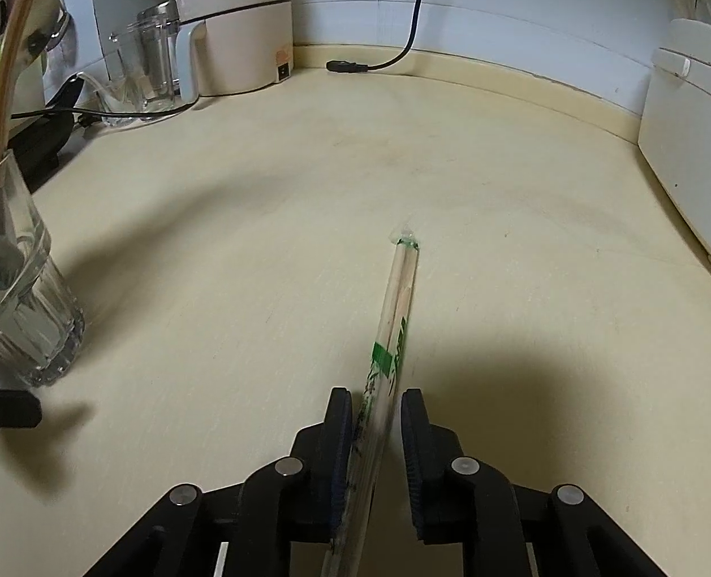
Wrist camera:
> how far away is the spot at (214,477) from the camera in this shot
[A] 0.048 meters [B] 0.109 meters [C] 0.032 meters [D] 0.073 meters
B
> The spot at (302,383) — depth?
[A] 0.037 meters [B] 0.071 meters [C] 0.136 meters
C
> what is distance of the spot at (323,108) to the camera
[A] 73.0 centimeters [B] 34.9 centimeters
B
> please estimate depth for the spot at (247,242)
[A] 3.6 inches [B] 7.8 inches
B
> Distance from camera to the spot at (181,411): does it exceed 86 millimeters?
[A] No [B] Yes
B
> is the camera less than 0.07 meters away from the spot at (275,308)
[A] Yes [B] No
B
